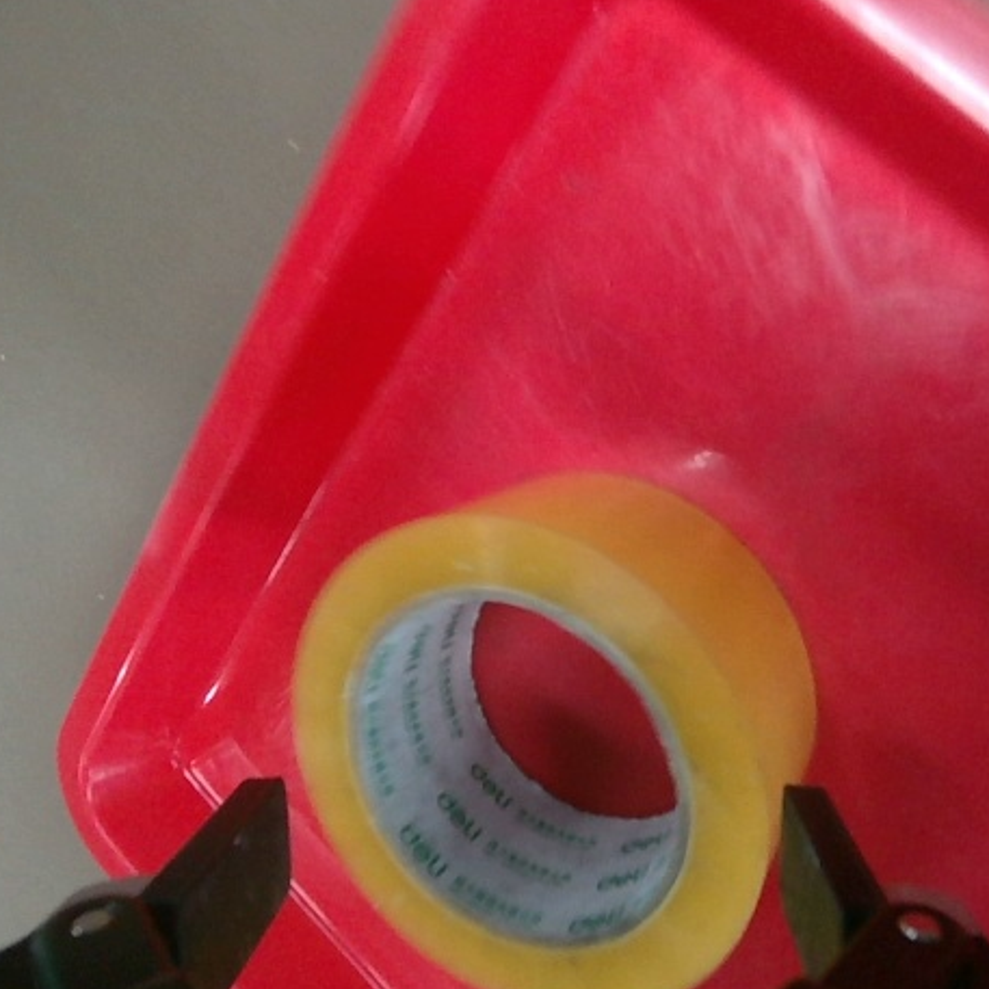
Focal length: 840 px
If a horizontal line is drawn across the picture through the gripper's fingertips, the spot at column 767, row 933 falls below it.
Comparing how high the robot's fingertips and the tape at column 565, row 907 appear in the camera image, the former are higher.
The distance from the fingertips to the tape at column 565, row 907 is 44 mm.
